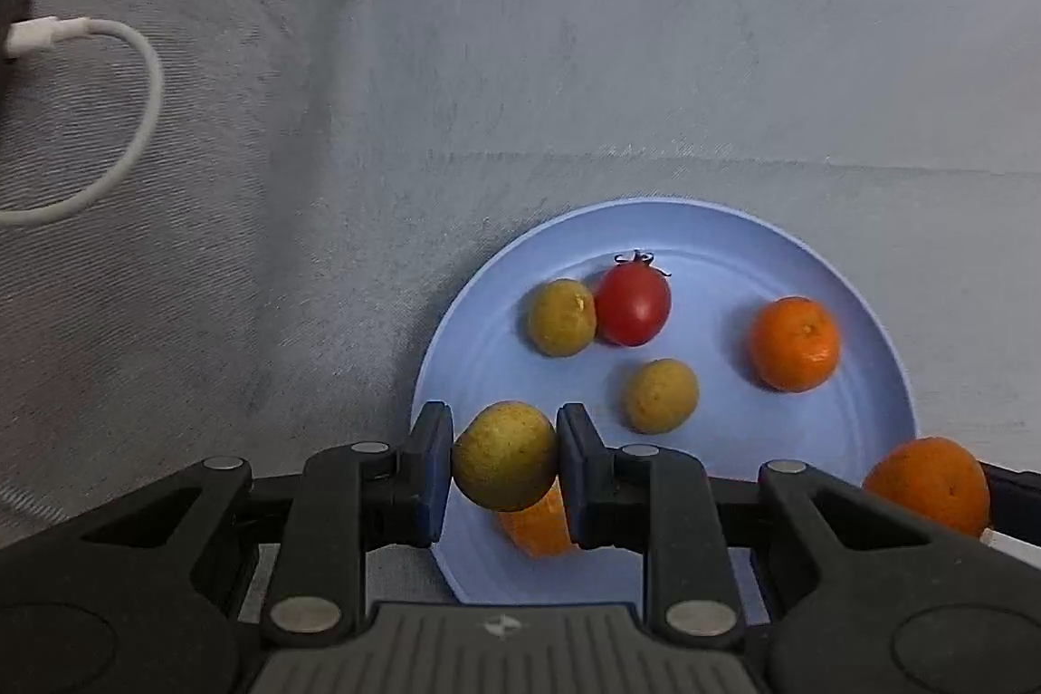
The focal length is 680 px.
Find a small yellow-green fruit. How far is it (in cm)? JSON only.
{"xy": [564, 314], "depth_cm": 25.2}
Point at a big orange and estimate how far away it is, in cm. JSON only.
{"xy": [796, 335], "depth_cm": 24.5}
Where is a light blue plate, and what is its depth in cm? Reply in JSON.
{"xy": [730, 261], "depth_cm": 28.1}
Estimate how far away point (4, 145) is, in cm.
13.3
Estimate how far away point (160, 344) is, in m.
0.183
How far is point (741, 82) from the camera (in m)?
0.351
